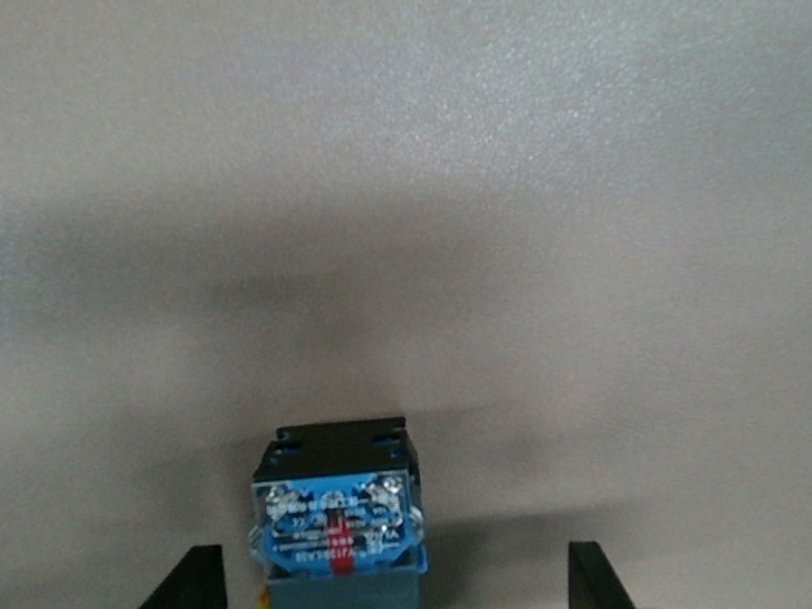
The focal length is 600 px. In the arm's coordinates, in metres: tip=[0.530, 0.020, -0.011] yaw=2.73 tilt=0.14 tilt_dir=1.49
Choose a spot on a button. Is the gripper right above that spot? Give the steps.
Button: at (337, 544)
Spot straight below the gripper: (396, 555)
Gap right in the image ≈ -0.011 m
Gap up in the image ≈ 0.025 m
Image right, in the arm's axes = (cos(yaw), sin(yaw)) = (cos(2.73), sin(2.73)) = (-0.916, 0.400)
Image up, in the arm's axes = (-sin(yaw), cos(yaw)) = (-0.400, -0.916)
Move = gap right × image right + gap up × image up = -0.011 × (-0.916, 0.400) + 0.025 × (-0.400, -0.916) = (0.000, -0.027) m
Target = tip + move = (0.530, 0.020) + (0.000, -0.027) = (0.530, -0.007) m
Distance to move = √(0.000² + (-0.027)²) = 0.027 m
Lined up (within 0.02 m)? 0.027 ≥ 0.02, so no
